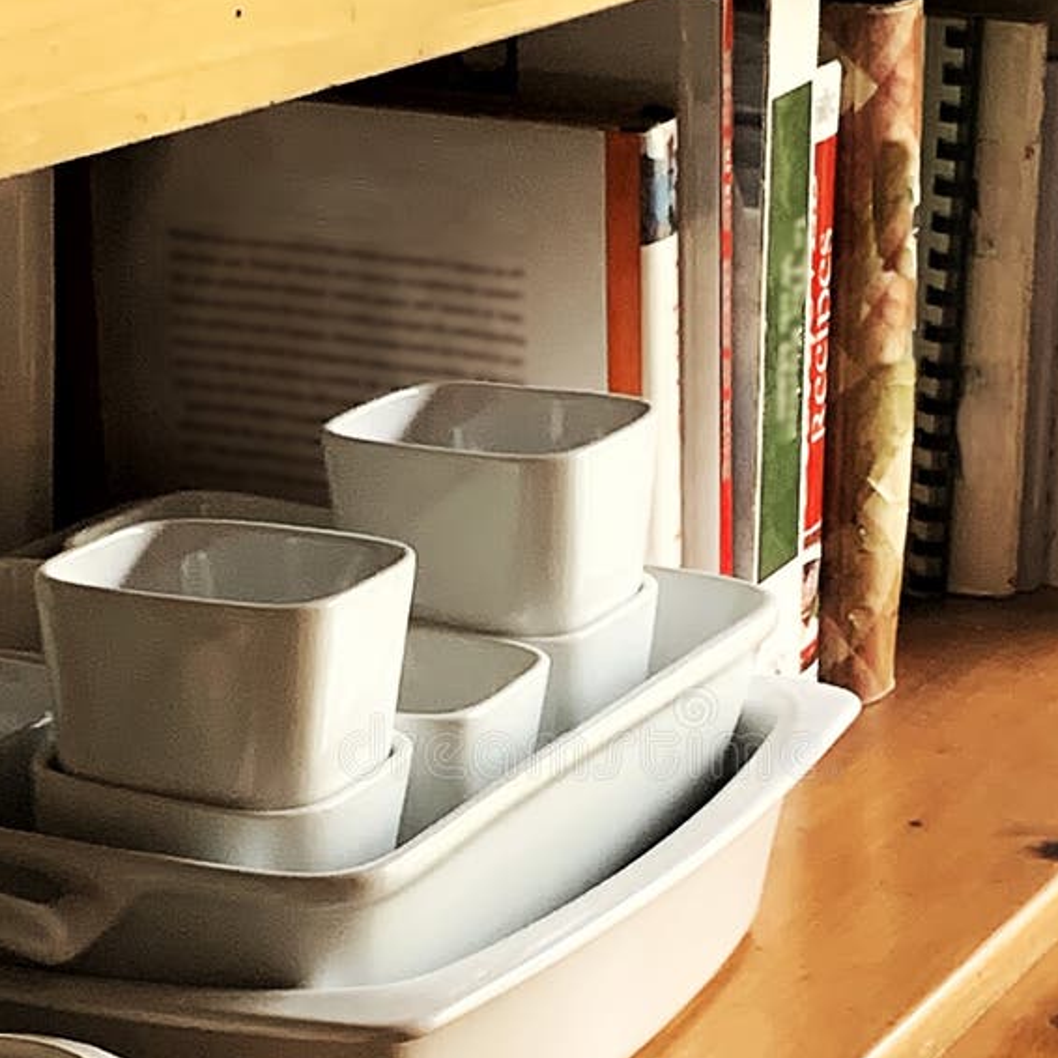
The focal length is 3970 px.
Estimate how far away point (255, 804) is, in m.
1.01
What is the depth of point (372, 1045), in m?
1.00
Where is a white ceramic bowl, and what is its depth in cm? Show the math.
Location: (223, 827)
Opposite edges: (36, 815), (399, 823)
Size in the image = √((399 - 36)² + (823 - 815)²) = 363 px
Actual size ≈ 9.3 cm
Distance from the camera = focal length · actual size / size in the image = 3970 · 9.3 / 363 = 101.7 cm
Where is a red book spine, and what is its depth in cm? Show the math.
Location: (817, 361)
Opposite edges: (806, 664), (823, 70)
Size in the image = √((823 - 806)² + (664 - 70)²) = 594 px
Actual size ≈ 19.9 cm
Distance from the camera = focal length · actual size / size in the image = 3970 · 19.9 / 594 = 133.0 cm
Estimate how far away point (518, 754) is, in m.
1.08
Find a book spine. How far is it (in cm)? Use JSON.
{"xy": [774, 288], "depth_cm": 128.4}
